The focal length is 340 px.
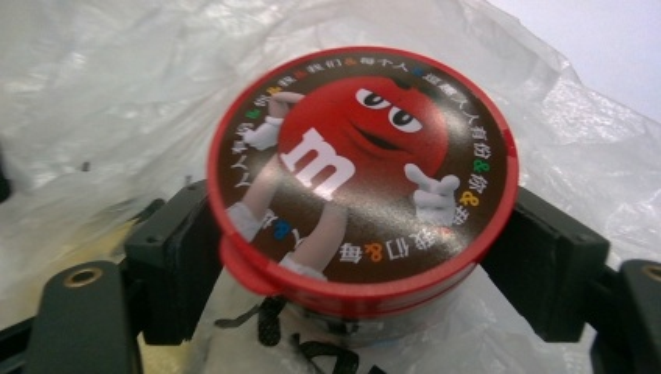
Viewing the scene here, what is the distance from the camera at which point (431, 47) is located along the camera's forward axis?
19.5 cm

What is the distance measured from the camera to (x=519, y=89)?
172mm

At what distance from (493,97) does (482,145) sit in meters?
0.13

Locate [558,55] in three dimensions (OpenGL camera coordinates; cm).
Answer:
(12.5, 7.2, -18.3)

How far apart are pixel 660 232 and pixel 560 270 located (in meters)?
0.10

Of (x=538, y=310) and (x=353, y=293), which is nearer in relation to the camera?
(x=353, y=293)

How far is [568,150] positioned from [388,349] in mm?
119

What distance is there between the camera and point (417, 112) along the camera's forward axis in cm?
6.4

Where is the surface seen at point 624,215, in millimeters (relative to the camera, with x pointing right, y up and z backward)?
(115, -11, -131)

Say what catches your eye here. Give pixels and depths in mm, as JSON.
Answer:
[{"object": "tub", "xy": [359, 173], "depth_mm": 57}]

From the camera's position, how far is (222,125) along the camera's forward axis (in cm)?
6.6

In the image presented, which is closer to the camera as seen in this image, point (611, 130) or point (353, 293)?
point (353, 293)

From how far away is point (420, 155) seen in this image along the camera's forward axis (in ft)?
0.19

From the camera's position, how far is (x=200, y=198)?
75mm

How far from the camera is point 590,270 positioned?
0.07m

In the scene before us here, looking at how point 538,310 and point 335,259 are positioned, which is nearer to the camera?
point 335,259

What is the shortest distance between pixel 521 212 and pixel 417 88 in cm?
3.6

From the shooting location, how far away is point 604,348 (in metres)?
0.06
